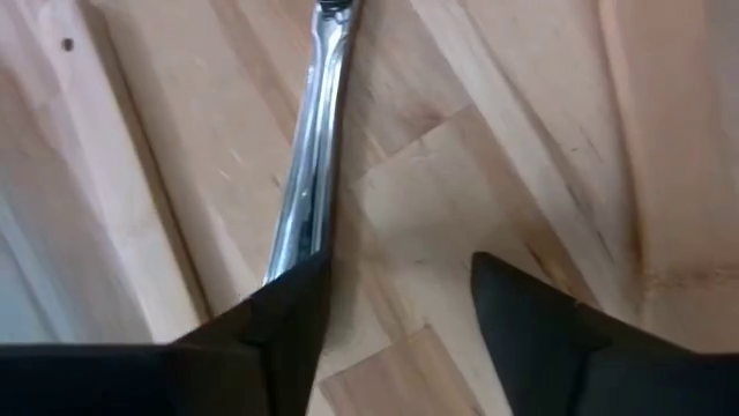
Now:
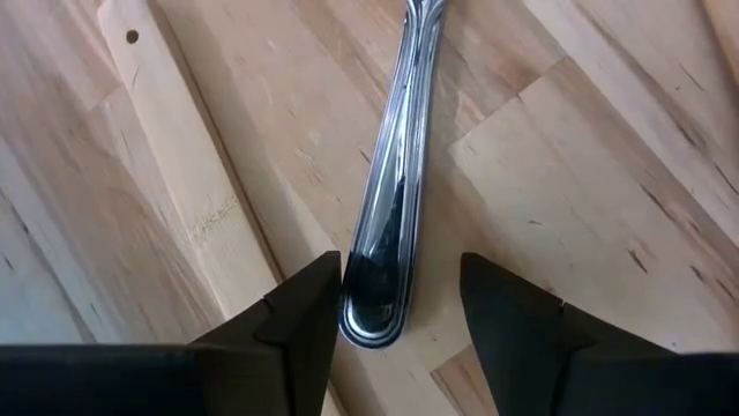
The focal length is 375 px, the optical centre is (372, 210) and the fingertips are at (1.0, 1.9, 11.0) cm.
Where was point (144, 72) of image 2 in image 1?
[81, 80]
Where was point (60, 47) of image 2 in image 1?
[13, 43]
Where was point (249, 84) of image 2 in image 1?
[179, 101]
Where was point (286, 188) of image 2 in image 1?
[206, 203]
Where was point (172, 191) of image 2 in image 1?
[102, 196]
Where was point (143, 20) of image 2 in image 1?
[79, 30]
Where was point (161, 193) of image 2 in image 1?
[93, 194]
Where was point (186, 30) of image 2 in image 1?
[123, 39]
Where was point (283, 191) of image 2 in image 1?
[203, 204]
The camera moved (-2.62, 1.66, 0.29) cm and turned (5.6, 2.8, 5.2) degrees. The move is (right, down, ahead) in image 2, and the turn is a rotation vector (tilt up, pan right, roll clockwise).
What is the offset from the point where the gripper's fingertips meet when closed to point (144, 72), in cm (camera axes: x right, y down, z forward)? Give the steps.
Match in image 1: (81, 80)
Lens distortion: small
Without the rotation = (81, 80) rotated by (-5.6, -2.8, -5.2) degrees = (49, 143)
Parallax in x = 49 − 144 = -95 px
Pixels from centre = 49 − 372 = -323 px
Depth = (focal length × move right − pixels from centre × move ahead) ÷ parallax = (375 × (-2.62) − (-323) × 0.29) ÷ (-95) = (-982.5 − (-93.67)) ÷ (-95) = -888.83 ÷ (-95) = 9.4 cm
Right of the camera = (x − centre x) × depth ÷ focal length = (144 − 372) × 9.4 ÷ 375 = -5.7 cm
Down from the camera = (y − centre y) × depth ÷ focal length = (72 − 210) × 9.4 ÷ 375 = -3.5 cm
Offset = (right, down, depth) − fingertips = (-5.7, -3.5, 9.4) − (1.0, 1.9, 11.0) = (-6.7, -5.4, -1.6) cm
Between the fingers? no
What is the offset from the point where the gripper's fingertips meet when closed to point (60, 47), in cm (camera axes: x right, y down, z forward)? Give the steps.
Match in image 1: (13, 43)
Lens distortion: small
Without the rotation = (13, 43) rotated by (-5.6, -2.8, -5.2) degrees = (-23, 112)
Parallax in x = -23 − 60 = -83 px
Pixels from centre = -23 − 372 = -395 px
Depth = (focal length × move right − pixels from centre × move ahead) ÷ parallax = (375 × (-2.62) − (-395) × 0.29) ÷ (-83) = (-982.5 − (-114.55)) ÷ (-83) = -867.95 ÷ (-83) = 10.5 cm
Right of the camera ≈ -8.9 cm
Down from the camera ≈ -4.6 cm
Offset = (right, down, depth) − fingertips = (-8.9, -4.6, 10.5) − (1.0, 1.9, 11.0) = (-9.9, -6.5, -0.5) cm
Between the fingers? no
